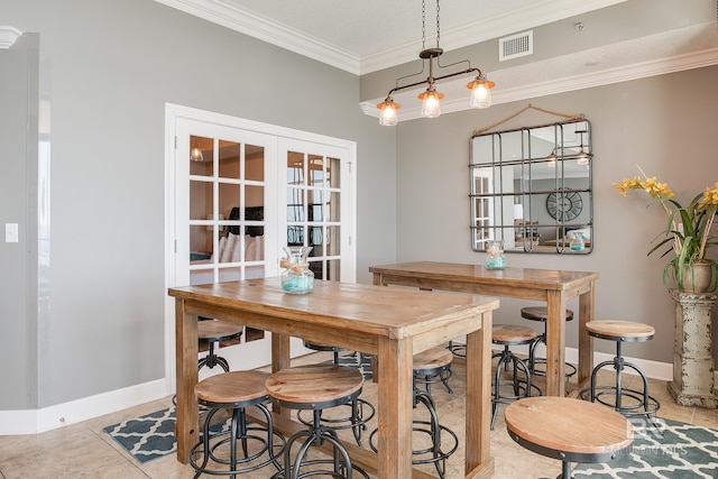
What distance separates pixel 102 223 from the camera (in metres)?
2.96

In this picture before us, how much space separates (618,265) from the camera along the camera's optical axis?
12.5 ft

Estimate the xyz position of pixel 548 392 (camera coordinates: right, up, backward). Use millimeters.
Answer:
(1161, -937, -2773)

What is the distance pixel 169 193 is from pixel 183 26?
1251mm

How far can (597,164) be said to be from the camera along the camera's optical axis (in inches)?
154

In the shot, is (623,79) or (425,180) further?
(425,180)

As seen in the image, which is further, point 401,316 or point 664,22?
point 664,22

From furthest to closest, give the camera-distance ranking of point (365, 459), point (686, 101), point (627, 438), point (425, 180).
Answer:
point (425, 180) > point (686, 101) > point (365, 459) > point (627, 438)

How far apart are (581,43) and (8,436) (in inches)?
181

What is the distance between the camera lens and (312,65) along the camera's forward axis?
4320 mm

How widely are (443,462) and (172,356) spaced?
6.99ft

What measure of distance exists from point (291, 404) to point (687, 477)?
6.35ft

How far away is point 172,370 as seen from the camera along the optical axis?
3.30 metres

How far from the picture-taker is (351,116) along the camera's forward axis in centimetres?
475

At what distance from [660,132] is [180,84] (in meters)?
3.75

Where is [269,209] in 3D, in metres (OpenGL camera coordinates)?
(-0.78, 0.27, -3.97)

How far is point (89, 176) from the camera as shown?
2.90m

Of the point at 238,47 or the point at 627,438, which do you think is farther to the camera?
the point at 238,47

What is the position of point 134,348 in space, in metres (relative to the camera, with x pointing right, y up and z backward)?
(-1.55, -0.75, -3.12)

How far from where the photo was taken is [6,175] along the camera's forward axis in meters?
2.69

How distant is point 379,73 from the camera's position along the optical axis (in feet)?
15.1

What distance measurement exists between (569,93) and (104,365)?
427 centimetres

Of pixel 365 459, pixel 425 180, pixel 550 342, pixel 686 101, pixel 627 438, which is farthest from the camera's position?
pixel 425 180
